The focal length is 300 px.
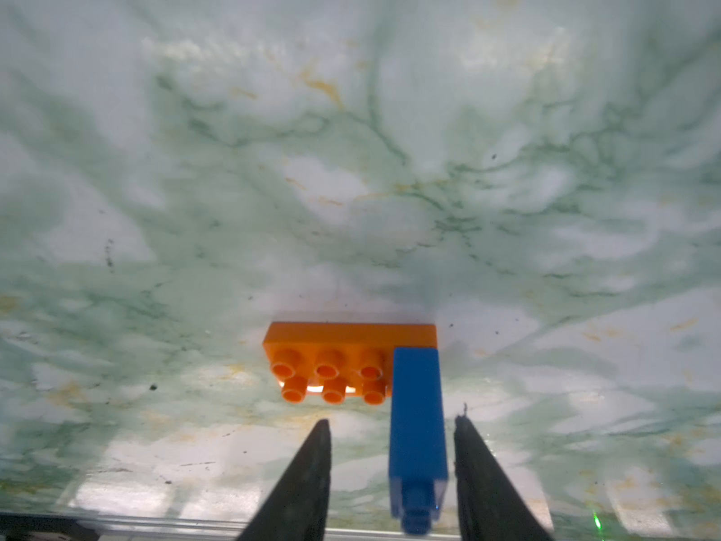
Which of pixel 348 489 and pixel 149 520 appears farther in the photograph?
pixel 149 520

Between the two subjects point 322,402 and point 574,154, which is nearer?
point 574,154

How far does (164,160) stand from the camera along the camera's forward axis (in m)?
0.084

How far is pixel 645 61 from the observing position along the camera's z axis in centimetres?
5.9

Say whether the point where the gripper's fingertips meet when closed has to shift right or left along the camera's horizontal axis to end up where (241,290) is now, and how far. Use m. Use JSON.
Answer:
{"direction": "left", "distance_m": 0.054}

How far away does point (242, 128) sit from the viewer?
0.077m

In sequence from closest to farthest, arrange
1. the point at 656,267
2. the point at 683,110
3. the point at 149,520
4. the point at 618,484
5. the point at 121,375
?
1. the point at 683,110
2. the point at 656,267
3. the point at 121,375
4. the point at 618,484
5. the point at 149,520

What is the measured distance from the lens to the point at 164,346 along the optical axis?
0.133m

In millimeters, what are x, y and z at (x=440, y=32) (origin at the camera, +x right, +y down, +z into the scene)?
(17, -46, 61)

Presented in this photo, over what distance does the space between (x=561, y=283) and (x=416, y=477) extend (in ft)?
0.233

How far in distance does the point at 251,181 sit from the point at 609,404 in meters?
0.171

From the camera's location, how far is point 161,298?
0.380 feet

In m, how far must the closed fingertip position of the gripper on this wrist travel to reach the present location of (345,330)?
0.038

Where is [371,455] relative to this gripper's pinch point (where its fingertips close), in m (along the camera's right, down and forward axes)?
(-0.005, 0.052, 0.084)

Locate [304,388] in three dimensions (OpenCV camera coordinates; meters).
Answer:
(-0.021, 0.042, 0.118)

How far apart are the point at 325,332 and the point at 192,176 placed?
6.1 cm

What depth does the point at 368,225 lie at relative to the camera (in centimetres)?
8.9

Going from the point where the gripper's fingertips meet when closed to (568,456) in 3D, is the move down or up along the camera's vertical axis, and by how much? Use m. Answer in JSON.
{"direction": "down", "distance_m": 0.048}

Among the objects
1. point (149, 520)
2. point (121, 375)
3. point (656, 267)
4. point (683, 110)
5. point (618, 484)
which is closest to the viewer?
point (683, 110)

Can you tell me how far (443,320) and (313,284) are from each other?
0.048 metres

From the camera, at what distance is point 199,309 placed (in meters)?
0.117

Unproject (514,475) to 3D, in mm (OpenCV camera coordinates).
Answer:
(96, 119, 182)

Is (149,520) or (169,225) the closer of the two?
(169,225)

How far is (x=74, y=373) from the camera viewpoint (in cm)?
15.1

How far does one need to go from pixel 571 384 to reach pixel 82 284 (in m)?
0.194

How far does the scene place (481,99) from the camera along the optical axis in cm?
6.7

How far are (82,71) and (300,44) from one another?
0.052 meters
